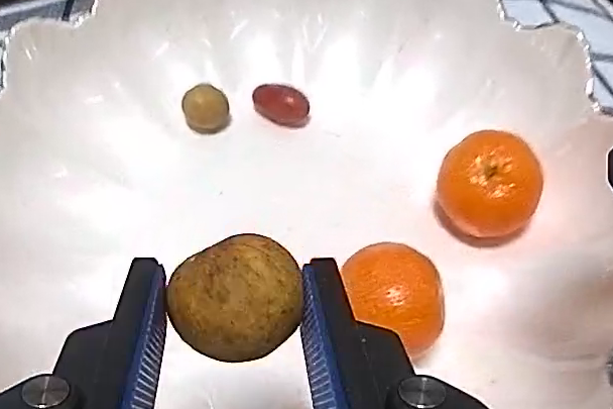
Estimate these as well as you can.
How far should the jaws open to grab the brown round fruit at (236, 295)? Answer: 1.0 inches.
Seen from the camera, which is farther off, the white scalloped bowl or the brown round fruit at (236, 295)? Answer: The white scalloped bowl.
